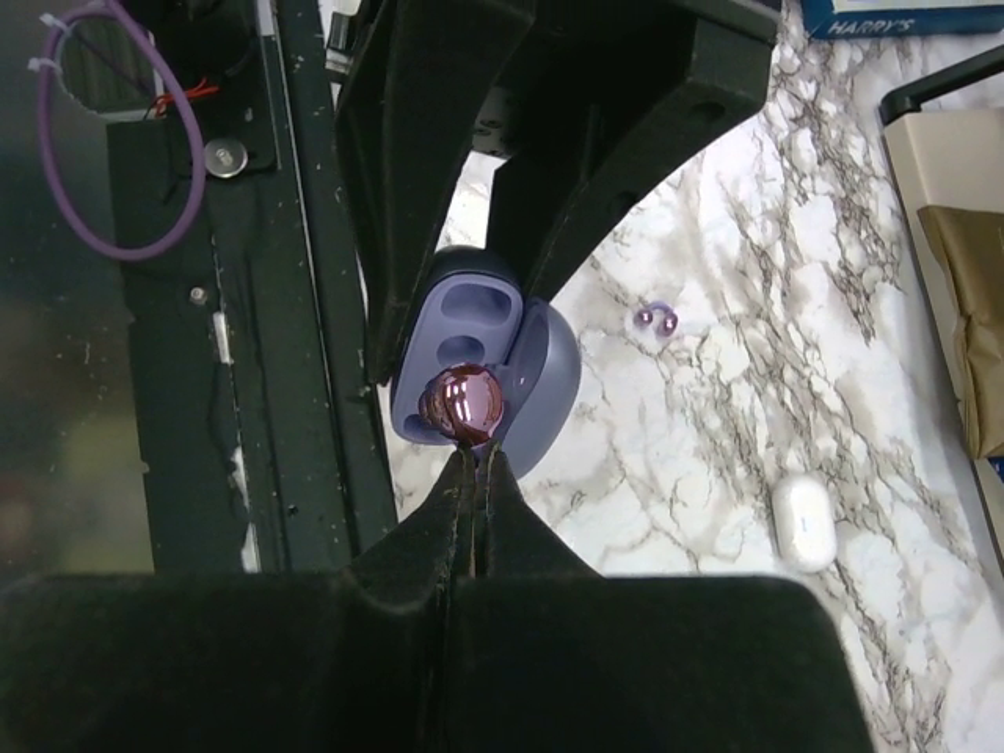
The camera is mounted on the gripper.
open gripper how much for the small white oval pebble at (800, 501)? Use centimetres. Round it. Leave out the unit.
4
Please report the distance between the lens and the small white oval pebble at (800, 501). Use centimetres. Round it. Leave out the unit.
43
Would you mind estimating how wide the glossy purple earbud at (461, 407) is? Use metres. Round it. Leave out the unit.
0.02
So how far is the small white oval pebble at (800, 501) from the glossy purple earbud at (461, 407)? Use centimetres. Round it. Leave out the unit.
37
